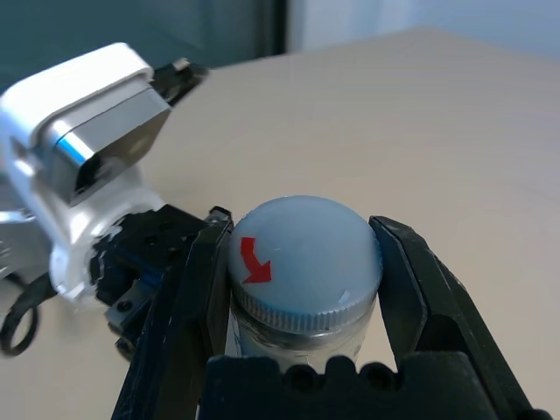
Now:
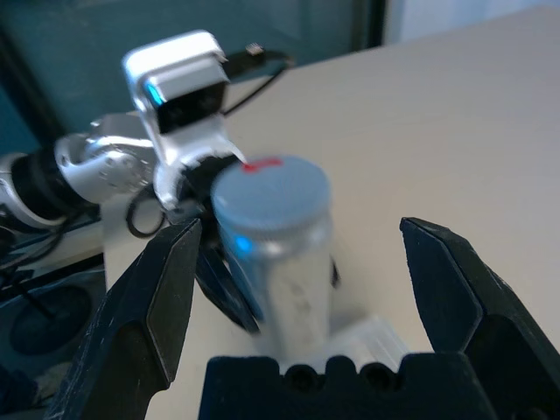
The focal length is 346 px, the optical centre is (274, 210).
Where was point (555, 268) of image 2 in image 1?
[484, 269]
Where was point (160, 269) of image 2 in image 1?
on the gripper
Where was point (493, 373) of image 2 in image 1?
on the gripper
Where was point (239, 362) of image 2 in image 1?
on the gripper
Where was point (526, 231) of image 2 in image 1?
[451, 232]
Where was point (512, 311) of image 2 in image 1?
on the gripper
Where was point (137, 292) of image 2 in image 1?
on the gripper
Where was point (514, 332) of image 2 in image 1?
on the gripper
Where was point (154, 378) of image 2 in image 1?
on the gripper
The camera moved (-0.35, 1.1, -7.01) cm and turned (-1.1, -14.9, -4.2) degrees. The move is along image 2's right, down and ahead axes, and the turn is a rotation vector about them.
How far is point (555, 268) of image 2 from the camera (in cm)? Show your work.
Match in image 1: (484, 269)
Lens distortion: small
With the camera's turn undone = (484, 269) rotated by (1.1, 14.9, 4.2) degrees = (626, 297)
Disparity in x = 626 − 555 = 71 px
Pixels from centre = 626 − 274 = 352 px
Depth = (focal length × move right − pixels from centre × move ahead) ÷ disparity = (346 × (-0.35) − 352 × (-7.01)) ÷ 71 = (-121.1 − (-2467.52)) ÷ 71 = 2346.42 ÷ 71 = 33.0 cm
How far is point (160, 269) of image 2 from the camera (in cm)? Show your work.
Match in image 1: it moves with the camera, so can't triangulate
Estimated depth ≈ 9.3 cm
